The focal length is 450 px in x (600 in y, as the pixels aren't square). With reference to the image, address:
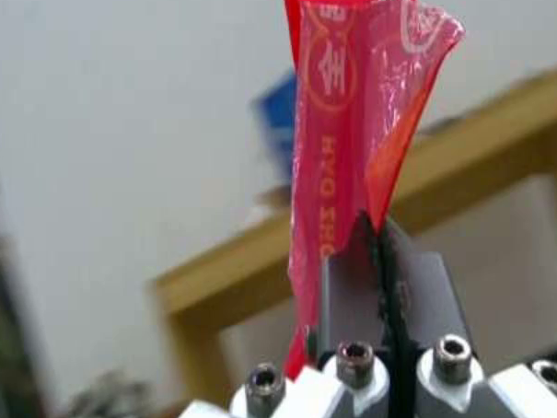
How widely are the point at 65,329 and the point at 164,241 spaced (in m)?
0.59

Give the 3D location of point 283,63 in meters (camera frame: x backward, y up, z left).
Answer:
(-1.849, 0.437, -0.027)

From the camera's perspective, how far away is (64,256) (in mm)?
2168

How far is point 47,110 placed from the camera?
7.103ft

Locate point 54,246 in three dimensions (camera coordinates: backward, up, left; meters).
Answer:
(-2.180, -0.133, 1.009)

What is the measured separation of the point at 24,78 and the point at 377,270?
95.46 inches

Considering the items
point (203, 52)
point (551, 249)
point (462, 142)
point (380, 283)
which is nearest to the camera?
point (380, 283)

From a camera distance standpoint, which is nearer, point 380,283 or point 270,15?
point 380,283

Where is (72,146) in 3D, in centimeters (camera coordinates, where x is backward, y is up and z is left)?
(-213.5, 20.3, 90.4)

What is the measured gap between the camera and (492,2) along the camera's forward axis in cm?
168.0

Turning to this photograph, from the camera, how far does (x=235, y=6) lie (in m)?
1.90

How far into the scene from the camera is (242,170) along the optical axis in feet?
6.30

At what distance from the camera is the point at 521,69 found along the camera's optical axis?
5.420 ft

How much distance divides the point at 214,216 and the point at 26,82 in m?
0.99

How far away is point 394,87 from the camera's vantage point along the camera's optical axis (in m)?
0.12

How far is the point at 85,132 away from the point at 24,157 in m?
0.33

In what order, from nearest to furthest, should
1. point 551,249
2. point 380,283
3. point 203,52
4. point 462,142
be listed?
point 380,283, point 462,142, point 551,249, point 203,52

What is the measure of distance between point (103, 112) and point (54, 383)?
0.96 metres

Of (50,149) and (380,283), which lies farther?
(50,149)

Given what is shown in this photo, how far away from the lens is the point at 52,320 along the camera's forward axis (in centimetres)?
219.7

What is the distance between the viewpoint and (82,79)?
6.920 feet

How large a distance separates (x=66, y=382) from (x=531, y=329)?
2.06 m

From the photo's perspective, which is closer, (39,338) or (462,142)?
(462,142)
